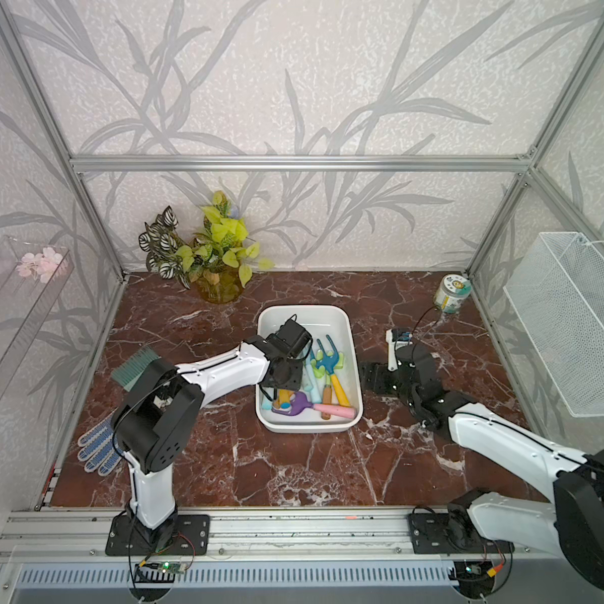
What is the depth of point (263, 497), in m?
0.80
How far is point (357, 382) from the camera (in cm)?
89.2
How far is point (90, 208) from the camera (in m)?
1.04
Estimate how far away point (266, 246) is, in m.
1.20
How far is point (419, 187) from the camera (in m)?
1.05
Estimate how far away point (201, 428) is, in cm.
89.5
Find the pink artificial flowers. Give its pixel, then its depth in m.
(42, 266), 0.782 m
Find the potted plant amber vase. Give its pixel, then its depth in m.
(215, 263), 1.015 m
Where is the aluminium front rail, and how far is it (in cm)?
(22, 534), 76.3 cm
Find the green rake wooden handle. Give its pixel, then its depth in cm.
(320, 369), 97.1 cm
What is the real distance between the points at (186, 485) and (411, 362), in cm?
55.2
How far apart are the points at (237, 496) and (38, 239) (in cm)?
74.5
